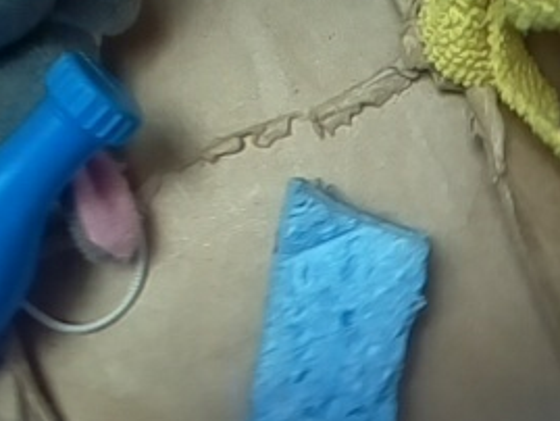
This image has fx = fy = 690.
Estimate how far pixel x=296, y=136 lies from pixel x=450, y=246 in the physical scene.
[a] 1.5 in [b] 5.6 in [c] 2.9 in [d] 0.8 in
[a] 1.5 in
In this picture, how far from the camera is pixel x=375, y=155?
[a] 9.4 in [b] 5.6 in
[b] 5.6 in
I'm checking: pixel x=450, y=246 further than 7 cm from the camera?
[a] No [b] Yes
[b] Yes
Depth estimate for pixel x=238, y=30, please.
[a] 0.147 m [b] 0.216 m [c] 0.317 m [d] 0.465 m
[a] 0.147 m
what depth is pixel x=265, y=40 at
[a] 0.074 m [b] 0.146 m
[b] 0.146 m
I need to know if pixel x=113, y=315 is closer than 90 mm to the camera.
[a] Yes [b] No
[b] No
